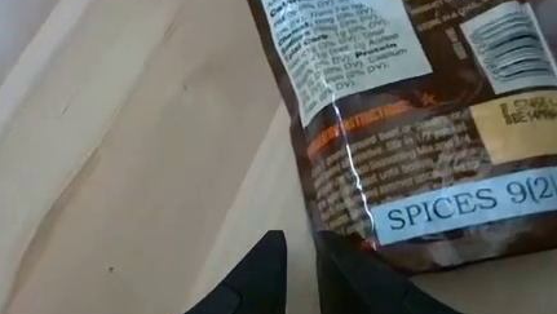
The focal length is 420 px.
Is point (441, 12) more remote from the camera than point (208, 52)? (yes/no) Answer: no
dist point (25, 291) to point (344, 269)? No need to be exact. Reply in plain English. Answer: Roughly 0.10 meters in a straight line.
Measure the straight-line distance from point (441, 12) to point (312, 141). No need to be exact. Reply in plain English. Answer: Somewhere around 0.04 meters.
